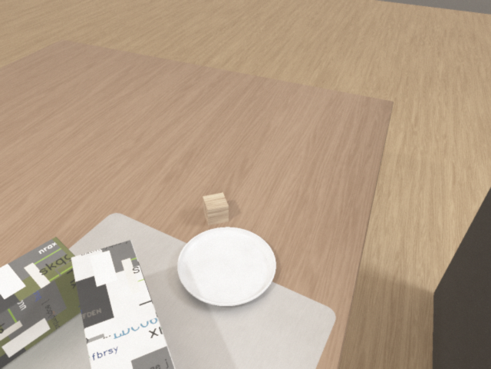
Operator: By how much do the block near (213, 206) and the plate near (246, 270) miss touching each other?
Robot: approx. 2.2cm
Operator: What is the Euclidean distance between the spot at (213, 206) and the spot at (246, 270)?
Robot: approx. 11.8cm
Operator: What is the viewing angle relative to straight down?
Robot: approx. 51°
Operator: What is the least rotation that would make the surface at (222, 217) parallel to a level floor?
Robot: approx. 90°
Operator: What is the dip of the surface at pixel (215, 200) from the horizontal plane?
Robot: approx. 0°
